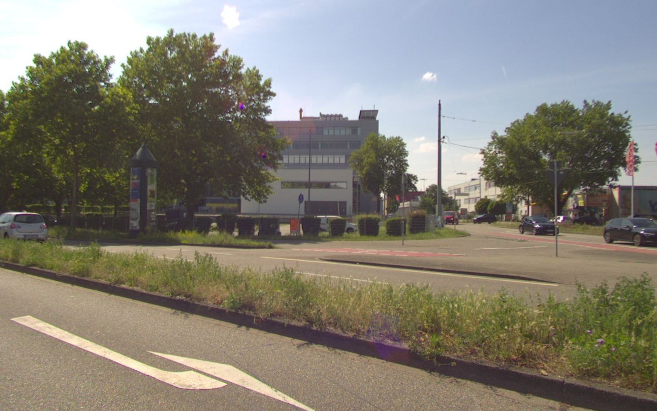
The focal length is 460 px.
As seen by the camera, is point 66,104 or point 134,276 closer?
point 134,276

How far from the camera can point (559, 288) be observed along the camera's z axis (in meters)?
10.4

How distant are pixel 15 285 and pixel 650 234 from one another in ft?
91.4

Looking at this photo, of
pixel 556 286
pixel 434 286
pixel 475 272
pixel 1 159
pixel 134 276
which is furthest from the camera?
pixel 1 159

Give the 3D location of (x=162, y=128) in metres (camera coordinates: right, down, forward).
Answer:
(-12.37, -5.60, 33.50)

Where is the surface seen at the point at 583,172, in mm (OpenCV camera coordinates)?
(42053, -5366, 81324)

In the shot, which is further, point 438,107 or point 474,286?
point 438,107

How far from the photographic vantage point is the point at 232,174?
35141mm

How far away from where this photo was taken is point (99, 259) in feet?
31.5

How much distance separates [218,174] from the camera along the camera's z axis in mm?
33571

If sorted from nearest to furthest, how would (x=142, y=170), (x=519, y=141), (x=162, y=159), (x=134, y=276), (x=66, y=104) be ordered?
(x=134, y=276) → (x=142, y=170) → (x=66, y=104) → (x=162, y=159) → (x=519, y=141)

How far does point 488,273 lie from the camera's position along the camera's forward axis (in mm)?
12468

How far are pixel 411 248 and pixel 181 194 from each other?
2289cm

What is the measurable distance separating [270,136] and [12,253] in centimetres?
2869

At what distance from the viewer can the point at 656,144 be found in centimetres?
6391

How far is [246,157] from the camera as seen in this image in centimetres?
3637

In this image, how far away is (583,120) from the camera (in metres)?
79.4

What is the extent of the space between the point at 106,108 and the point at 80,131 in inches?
91.5

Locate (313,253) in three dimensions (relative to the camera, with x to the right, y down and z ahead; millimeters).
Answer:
(-679, 2000, 19897)

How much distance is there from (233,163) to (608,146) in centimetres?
6746

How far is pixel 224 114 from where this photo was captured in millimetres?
34418

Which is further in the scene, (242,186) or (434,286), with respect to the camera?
(242,186)

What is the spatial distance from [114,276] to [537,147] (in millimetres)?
83702
